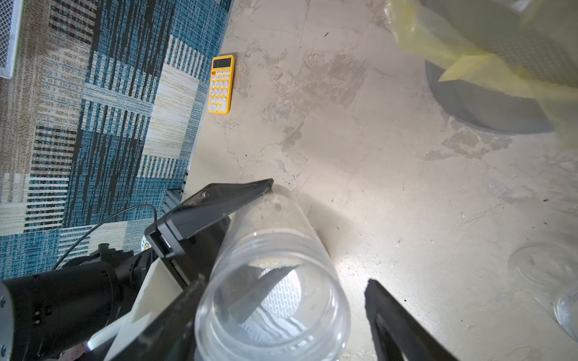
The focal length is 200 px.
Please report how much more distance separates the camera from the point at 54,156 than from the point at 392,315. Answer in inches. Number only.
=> 15.5
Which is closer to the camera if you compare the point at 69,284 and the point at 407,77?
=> point at 69,284
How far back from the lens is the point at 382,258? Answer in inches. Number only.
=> 13.3
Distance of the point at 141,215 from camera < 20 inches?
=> No.
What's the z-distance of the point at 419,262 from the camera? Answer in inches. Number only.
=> 12.2
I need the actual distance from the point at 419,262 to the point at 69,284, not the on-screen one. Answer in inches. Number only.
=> 16.0
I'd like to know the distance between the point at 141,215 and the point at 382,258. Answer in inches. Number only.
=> 28.5
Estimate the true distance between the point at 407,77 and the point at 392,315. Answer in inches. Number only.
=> 14.0
